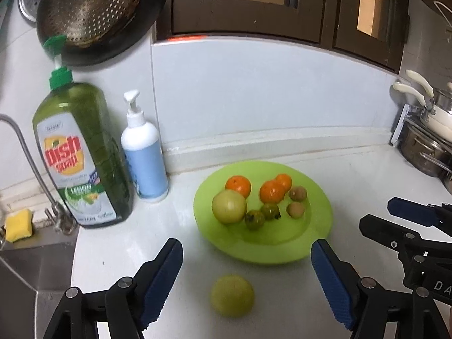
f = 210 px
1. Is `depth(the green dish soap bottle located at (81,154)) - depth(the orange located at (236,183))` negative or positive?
Negative.
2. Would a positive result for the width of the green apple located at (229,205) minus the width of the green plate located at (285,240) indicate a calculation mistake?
Yes.
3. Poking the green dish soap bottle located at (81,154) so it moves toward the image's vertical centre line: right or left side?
Left.
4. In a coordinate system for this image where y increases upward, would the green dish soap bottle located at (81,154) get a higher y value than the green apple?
Yes.
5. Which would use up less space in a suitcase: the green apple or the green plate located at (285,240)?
The green apple.
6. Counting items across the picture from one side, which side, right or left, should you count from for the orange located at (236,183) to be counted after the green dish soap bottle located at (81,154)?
Left.
